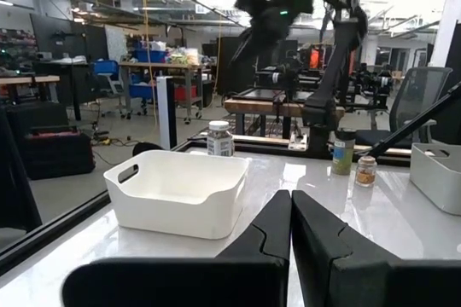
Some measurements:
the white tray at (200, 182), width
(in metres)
0.178
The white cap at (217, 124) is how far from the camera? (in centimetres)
53.9
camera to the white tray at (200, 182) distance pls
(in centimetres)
49.2
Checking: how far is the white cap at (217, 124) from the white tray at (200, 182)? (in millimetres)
120
